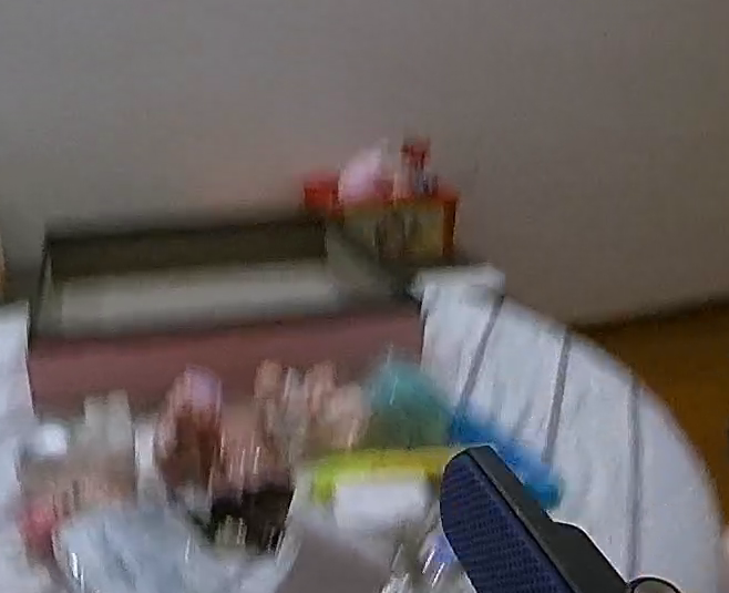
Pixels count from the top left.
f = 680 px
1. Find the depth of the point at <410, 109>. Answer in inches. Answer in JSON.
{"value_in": 66.9}
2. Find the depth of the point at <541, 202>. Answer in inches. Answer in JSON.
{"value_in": 76.9}
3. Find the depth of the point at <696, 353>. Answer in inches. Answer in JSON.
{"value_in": 85.6}
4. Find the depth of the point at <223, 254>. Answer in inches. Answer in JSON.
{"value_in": 25.9}
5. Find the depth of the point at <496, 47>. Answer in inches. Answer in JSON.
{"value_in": 68.1}
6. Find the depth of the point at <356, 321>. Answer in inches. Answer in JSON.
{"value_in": 18.9}
